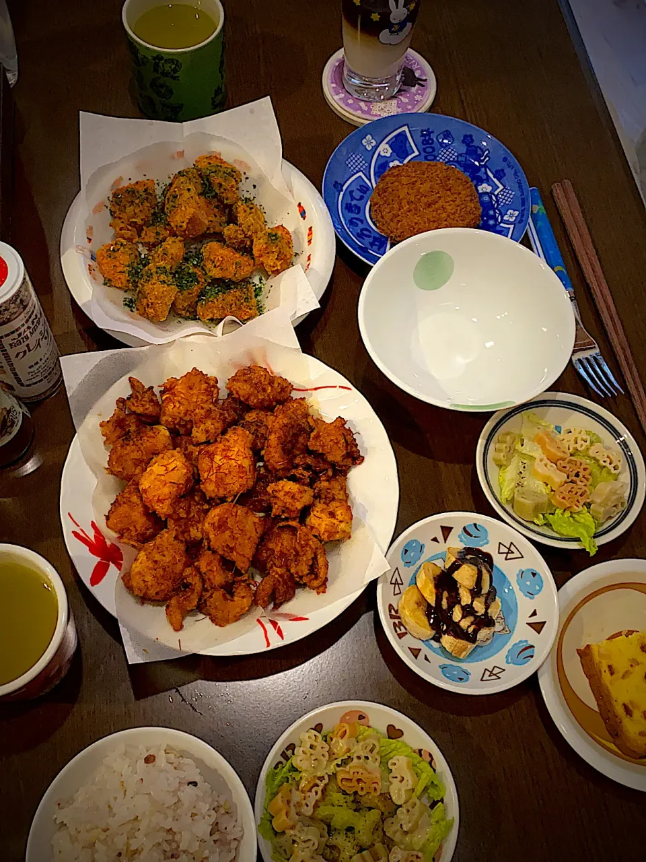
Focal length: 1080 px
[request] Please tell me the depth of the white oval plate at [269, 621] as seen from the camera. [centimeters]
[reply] About 71.7 cm
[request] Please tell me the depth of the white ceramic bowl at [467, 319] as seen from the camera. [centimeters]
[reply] About 85.2 cm
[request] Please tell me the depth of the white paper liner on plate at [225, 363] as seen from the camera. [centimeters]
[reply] About 79.0 cm
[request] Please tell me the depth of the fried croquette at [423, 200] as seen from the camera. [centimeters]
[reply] About 86.3 cm
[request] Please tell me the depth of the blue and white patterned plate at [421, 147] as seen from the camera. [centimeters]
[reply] About 91.3 cm
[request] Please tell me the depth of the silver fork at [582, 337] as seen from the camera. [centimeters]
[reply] About 84.8 cm
